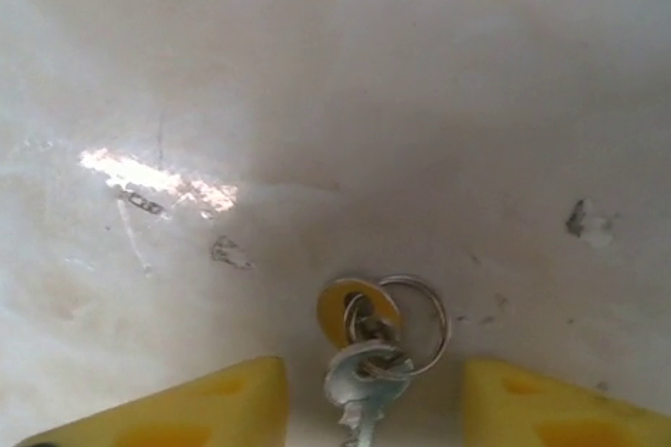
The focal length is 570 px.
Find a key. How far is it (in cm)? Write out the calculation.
Pixel: (365, 395)
Endpoints: (324, 383), (382, 414)
Size in the image = √((382 − 324)² + (414 − 383)²) = 66 px
Actual size ≈ 1.1 cm
Depth = focal length × actual size ÷ size in the image = 570 × 1.1 ÷ 66 = 9.5 cm
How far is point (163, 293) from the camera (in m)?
0.09
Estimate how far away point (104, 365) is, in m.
0.10
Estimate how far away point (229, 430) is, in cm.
6.8
